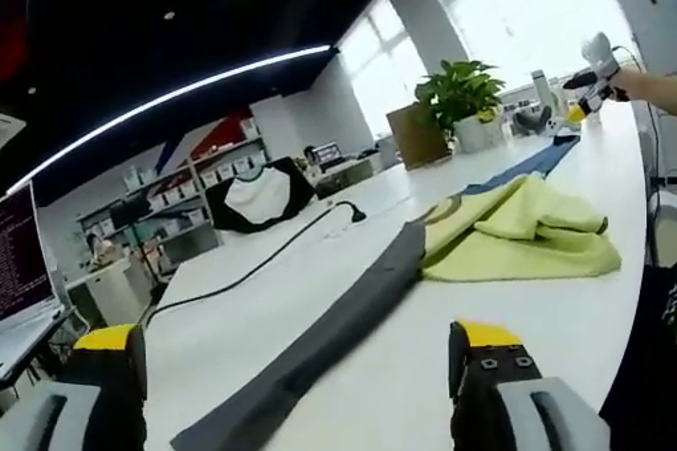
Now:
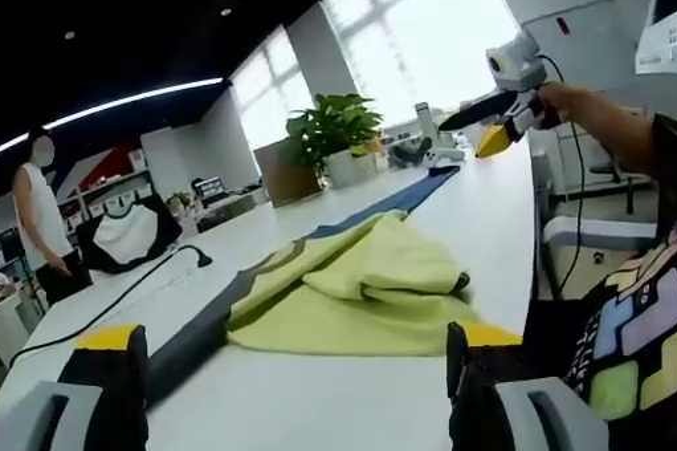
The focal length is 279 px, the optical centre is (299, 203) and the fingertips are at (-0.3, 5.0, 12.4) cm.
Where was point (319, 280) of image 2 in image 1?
[492, 225]
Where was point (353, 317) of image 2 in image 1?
[528, 252]
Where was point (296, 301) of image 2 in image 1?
[474, 243]
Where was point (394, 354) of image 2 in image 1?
[570, 276]
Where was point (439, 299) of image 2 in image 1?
[593, 234]
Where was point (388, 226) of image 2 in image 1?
[538, 183]
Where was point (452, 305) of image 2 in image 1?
[601, 240]
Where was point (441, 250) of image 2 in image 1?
[584, 201]
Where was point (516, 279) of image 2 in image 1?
[635, 227]
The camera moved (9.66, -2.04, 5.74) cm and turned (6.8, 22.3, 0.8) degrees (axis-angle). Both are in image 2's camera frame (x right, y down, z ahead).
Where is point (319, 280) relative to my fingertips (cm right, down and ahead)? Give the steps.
Match in image 1: (492, 225)
Lens distortion: too large to triangulate
Depth by eye ~ 30.5 cm
Right of the camera ~ 2.3 cm
Down from the camera ~ 8.6 cm
Offset = (right, down, depth) - fingertips = (2.3, 8.6, 30.5) - (-0.3, 5.0, 12.4) = (2.6, 3.6, 18.1) cm
Is that point where the fingertips would close? no
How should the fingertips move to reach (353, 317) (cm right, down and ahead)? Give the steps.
Match in image 1: (528, 252)
Lens distortion: large, but it has little effect on this depth
Corrected for the turn = (528, 252) rotated by (-6.8, -22.3, -0.8) degrees = (388, 272)
Disparity in y = 272 - 317 = -45 px
Pixels from centre = 272 - 203 = 69 px
Depth = (focal length * move down - pixels from centre * move ahead) / disparity = (279 * (-2.04) - 69 * 5.74) / (-45) = (-569.16 - 396.06) / (-45) = -965.22 / (-45) = 21.4 cm
Right of the camera ~ 4.4 cm
Down from the camera ~ 9.4 cm
Offset = (right, down, depth) - fingertips = (4.4, 9.4, 21.4) - (-0.3, 5.0, 12.4) = (4.7, 4.4, 9.0) cm
Is that point where the fingertips would close? no
